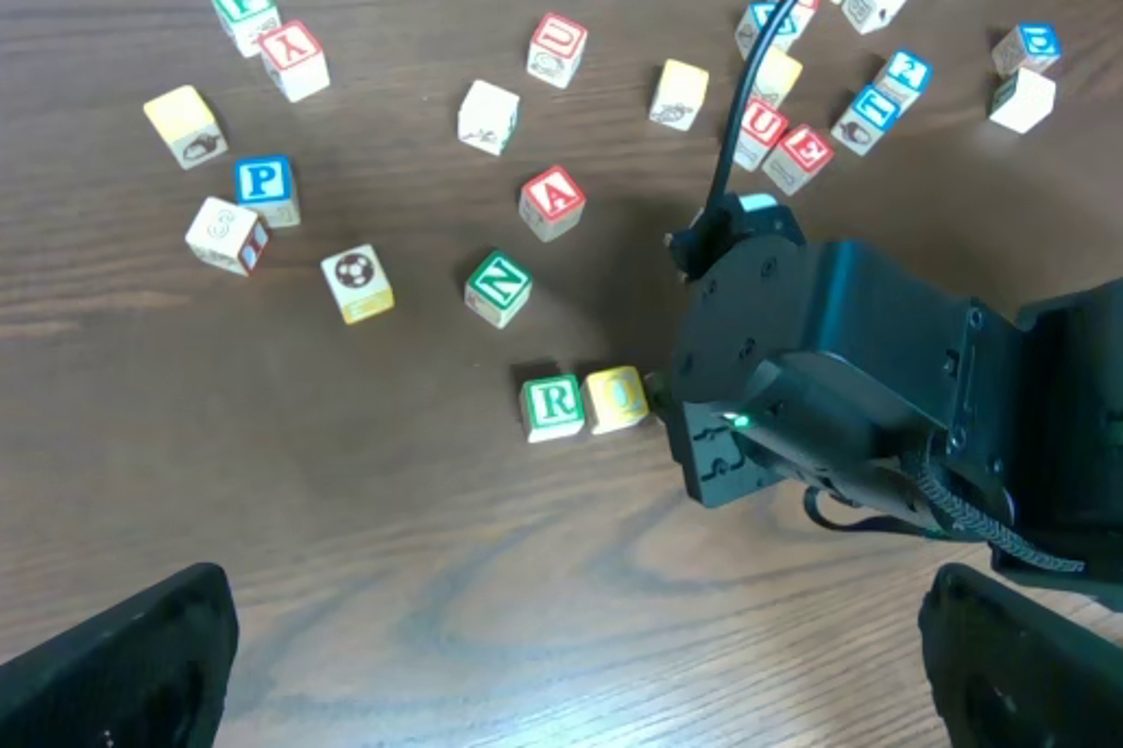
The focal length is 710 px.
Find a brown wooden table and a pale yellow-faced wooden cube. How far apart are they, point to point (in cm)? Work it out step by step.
Brown wooden table: at (131, 507), depth ≈ 36.8 cm
Pale yellow-faced wooden cube: at (616, 400), depth ≈ 40.1 cm
Difference across the image ≈ 26.1 cm
Depth difference = 40.1 - 36.8 = 3.3 cm
Total distance = sqrt(difference across the image^2 + depth difference^2) = sqrt(26.1^2 + 3.3^2) = 26.3 cm
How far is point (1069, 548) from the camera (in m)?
0.188
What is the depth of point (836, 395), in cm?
19.6
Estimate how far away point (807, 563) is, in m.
0.424
